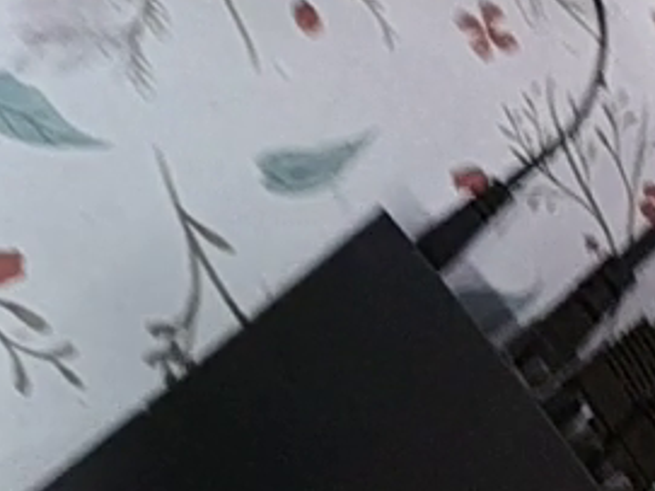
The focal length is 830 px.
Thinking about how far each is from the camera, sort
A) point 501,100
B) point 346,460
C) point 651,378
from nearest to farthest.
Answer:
point 346,460
point 651,378
point 501,100

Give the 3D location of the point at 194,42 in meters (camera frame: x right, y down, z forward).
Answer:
(-0.028, -0.043, 0.170)

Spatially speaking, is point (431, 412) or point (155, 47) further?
point (155, 47)

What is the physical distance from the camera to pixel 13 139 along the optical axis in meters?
0.160

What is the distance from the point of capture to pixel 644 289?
18.2cm

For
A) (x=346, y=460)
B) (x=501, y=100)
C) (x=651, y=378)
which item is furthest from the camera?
(x=501, y=100)

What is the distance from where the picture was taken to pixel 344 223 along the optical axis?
0.170 metres

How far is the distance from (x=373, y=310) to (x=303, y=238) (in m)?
0.032

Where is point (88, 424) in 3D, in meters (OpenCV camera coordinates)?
(-0.046, 0.035, 0.154)

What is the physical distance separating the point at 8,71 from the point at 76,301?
51 mm

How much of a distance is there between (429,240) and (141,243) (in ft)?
0.186

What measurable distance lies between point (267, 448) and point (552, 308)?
0.215 ft

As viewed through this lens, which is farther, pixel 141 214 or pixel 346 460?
pixel 141 214

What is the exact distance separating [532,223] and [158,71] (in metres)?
0.087

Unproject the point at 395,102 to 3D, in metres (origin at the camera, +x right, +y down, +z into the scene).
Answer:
(0.015, -0.031, 0.177)

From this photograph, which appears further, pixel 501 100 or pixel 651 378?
pixel 501 100

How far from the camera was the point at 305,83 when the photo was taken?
174 mm

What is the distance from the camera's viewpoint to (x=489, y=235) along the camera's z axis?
176 millimetres

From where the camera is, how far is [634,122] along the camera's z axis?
188 mm

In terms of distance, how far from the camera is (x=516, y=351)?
16.0 centimetres

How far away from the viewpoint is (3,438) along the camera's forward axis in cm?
15.0

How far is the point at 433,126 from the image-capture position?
0.583 feet

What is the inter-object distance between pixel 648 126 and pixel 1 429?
0.527ft
